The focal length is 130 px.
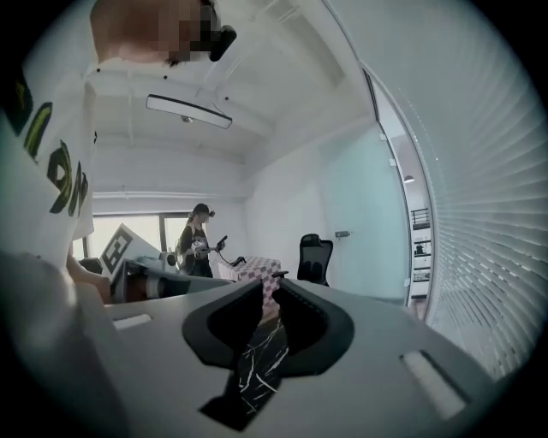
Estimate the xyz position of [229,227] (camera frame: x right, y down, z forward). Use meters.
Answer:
(-1.126, 0.292, 3.058)

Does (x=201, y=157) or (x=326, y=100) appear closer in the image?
(x=326, y=100)

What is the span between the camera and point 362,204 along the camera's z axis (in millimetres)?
1448

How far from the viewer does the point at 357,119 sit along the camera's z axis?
139.9 centimetres

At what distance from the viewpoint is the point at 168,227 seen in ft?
7.915

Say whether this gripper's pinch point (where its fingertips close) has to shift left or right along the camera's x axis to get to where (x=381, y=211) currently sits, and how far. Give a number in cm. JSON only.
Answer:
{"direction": "right", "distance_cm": 127.3}

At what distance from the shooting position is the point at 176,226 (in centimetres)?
254.6

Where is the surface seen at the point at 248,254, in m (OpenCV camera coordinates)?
(-0.674, 0.987, 3.202)

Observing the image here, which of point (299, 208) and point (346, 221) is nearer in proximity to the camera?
point (346, 221)

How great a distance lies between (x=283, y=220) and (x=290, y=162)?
108.4cm

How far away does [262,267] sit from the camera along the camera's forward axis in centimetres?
157.2

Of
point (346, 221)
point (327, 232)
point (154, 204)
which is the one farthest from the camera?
point (154, 204)

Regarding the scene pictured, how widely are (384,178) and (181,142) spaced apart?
3830 millimetres

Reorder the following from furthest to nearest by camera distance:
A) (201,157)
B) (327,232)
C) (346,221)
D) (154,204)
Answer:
(201,157) > (154,204) > (327,232) > (346,221)

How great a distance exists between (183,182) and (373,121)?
139.00 inches

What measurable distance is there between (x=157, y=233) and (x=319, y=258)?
10.500 ft

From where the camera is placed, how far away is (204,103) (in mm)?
1545

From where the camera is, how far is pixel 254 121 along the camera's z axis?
2247 millimetres

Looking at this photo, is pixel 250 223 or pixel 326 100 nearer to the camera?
pixel 326 100

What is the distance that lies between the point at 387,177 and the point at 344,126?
97.2 cm

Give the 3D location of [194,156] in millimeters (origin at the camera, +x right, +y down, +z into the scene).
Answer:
(-1895, -1419, 2613)

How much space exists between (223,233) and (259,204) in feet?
3.585

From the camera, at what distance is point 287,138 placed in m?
2.320

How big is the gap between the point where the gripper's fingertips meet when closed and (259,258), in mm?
2008

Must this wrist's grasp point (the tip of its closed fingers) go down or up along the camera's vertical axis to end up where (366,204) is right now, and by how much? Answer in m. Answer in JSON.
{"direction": "up", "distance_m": 0.192}

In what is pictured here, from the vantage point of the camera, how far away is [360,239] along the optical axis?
146.1 cm

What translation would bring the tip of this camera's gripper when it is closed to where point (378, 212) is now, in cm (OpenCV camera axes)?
(125.2, -9.5, 120.3)
